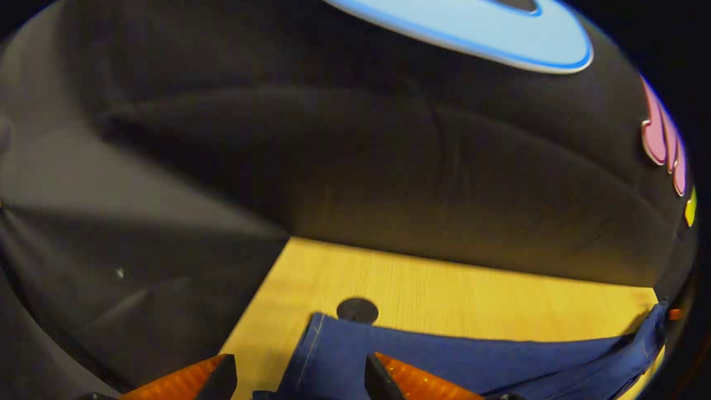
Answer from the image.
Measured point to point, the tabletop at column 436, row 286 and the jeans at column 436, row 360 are 15.0cm apart.
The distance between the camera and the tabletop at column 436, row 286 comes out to 39.2cm.
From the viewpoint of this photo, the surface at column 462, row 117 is 22.1cm away.
